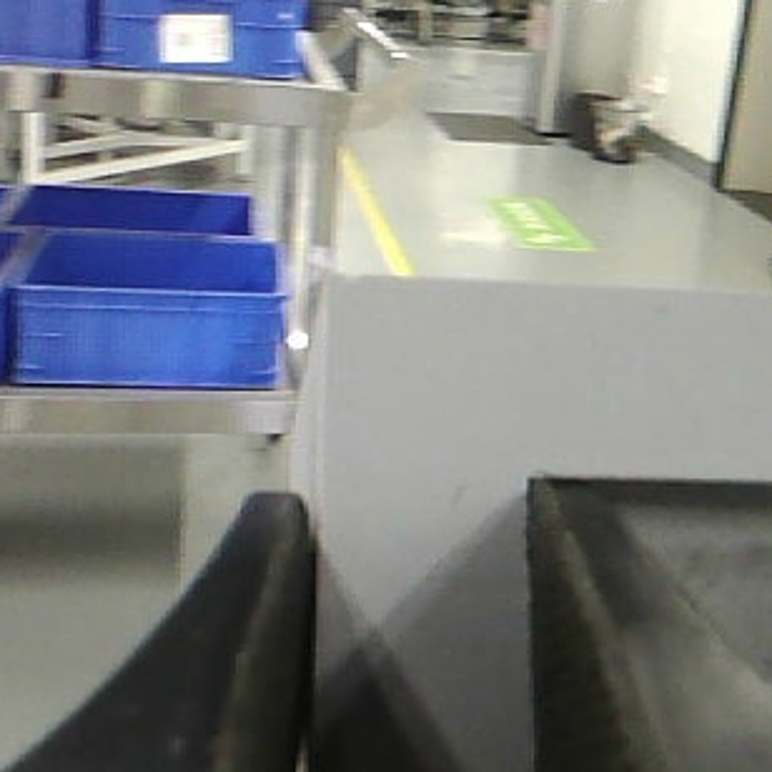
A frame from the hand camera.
### Looking at the deep bright-blue plastic crate at (154, 312), how wide is it in metres? No need to be exact.
Something like 0.4 m.

### Which one is closer up, the smaller blue bin at (159, 211) or the deep bright-blue plastic crate at (154, 312)?
The deep bright-blue plastic crate is closer.

### What distance is there between the smaller blue bin at (159, 211) and the deep bright-blue plastic crate at (154, 312) in metres? No need to be exact.
Best guess: 0.6 m.

